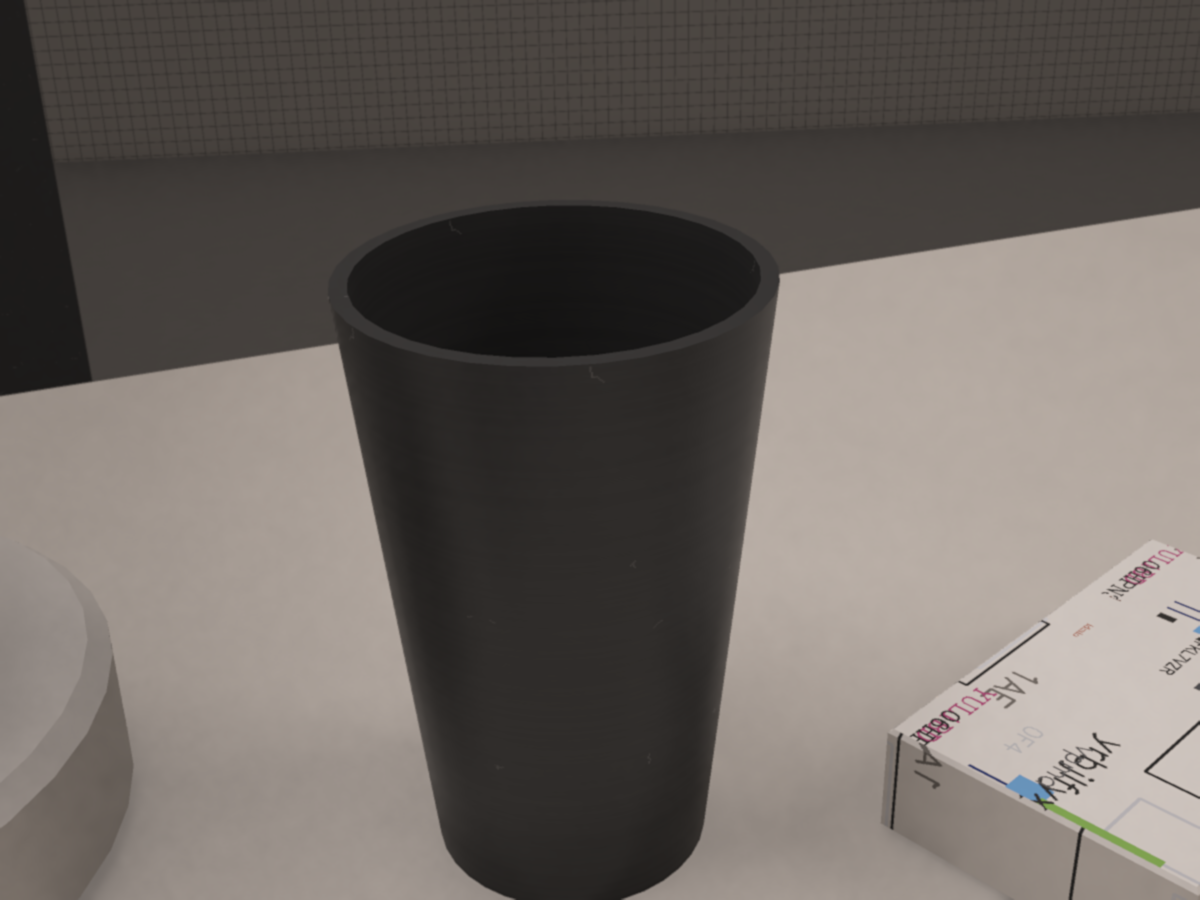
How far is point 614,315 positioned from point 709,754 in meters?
0.08

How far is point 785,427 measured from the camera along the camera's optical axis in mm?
462

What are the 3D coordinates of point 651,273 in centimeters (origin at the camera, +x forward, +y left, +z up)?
(29.5, -0.9, 3.2)

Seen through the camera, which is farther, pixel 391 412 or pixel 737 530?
pixel 737 530

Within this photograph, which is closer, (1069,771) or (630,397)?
(630,397)

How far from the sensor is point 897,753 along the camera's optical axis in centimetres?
30.1

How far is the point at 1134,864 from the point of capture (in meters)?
0.27

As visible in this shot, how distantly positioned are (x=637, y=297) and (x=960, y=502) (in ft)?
0.52

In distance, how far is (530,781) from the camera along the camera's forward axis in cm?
27.8

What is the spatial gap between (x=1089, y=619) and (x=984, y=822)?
60 mm

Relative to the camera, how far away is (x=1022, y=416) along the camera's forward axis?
1.528ft

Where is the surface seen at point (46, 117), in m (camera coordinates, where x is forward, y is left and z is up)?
(3.721, 1.263, 0.759)

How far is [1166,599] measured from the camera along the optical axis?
0.34 metres

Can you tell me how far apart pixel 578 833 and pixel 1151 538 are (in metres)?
0.19

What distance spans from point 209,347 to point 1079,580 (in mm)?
2552

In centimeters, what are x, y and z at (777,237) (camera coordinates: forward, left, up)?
(323.7, -35.2, 42.2)

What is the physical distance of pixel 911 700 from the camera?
34.7 centimetres

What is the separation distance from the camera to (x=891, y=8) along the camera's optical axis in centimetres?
377.7

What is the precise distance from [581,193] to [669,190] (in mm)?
189

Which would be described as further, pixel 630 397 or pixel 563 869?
pixel 563 869

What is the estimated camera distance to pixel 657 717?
275mm
